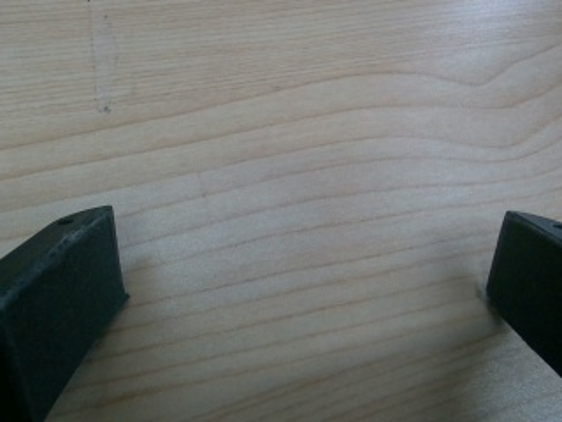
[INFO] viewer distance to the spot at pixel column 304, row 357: 0.092 m
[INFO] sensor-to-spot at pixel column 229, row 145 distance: 0.116 m
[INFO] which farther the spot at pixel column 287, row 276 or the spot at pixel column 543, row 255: the spot at pixel column 287, row 276
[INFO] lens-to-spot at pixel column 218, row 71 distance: 0.128 m
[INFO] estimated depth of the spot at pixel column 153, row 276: 0.099 m
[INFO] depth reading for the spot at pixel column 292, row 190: 0.111 m
